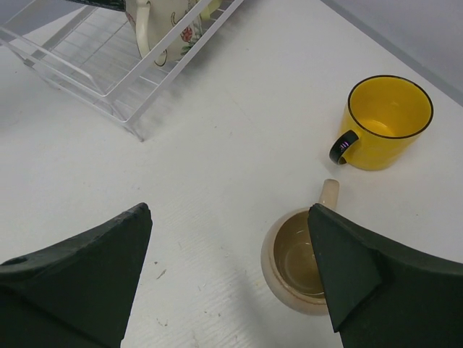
For horizontal centring in the photo, must the handle seen at [349, 137] travel left or right?
Options: left | right
-> left
For the beige cup seen at [288, 262], the stationary target, which direction must the yellow mug seen at [388, 112] be moved horizontally in the image?
Options: left | right
-> left
On the screen, to get to the handle seen at [349, 137], which vertical direction does the beige cup seen at [288, 262] need to take?
Options: up | down
-> up
Is 0.08 meters forward too far, in the sense that the gripper's fingertips would go past the handle seen at [349, 137]?
Options: Yes | No
-> No
Which vertical direction in the frame gets the yellow mug seen at [388, 112] over to the beige cup seen at [288, 262]?
Options: down | up
-> down
